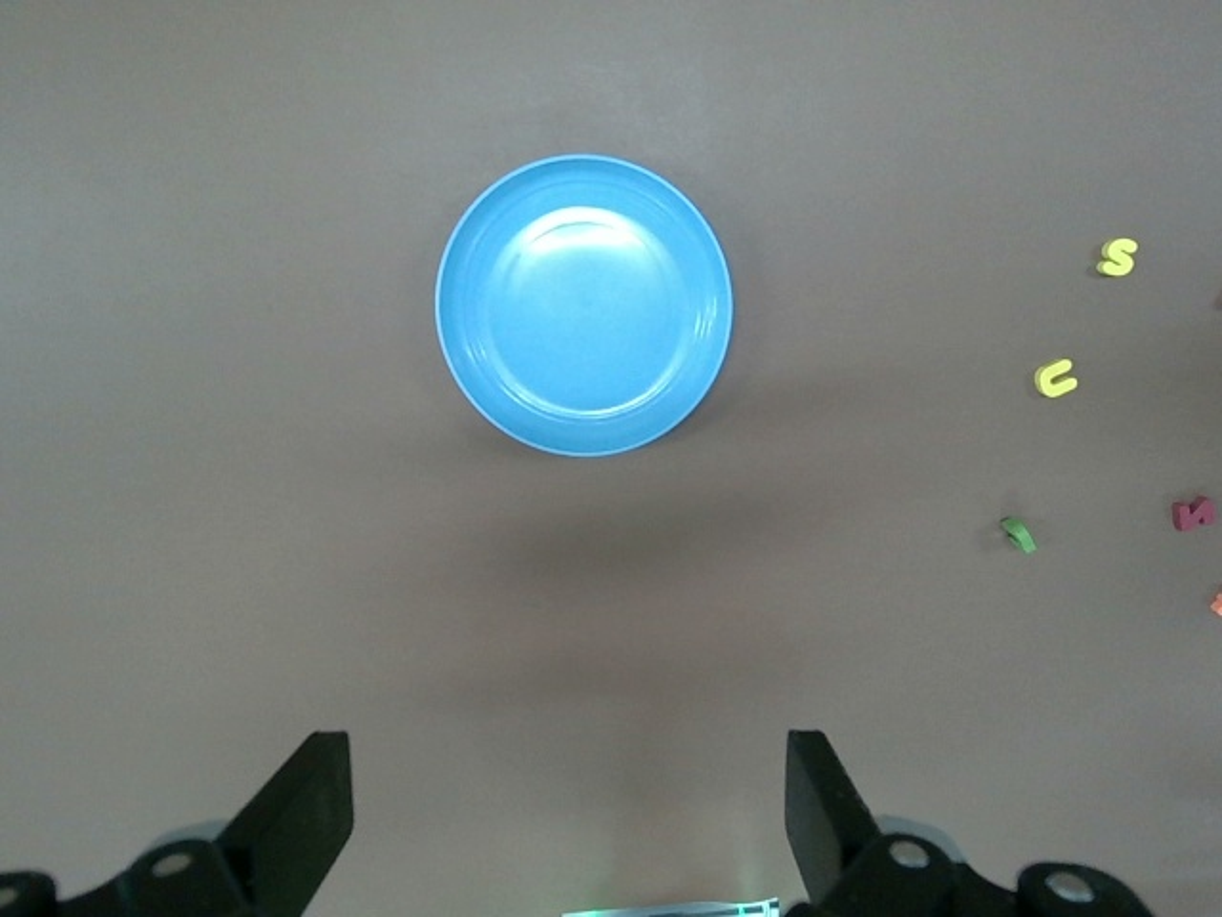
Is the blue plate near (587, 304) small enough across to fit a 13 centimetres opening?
No

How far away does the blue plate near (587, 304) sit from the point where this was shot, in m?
0.509 metres

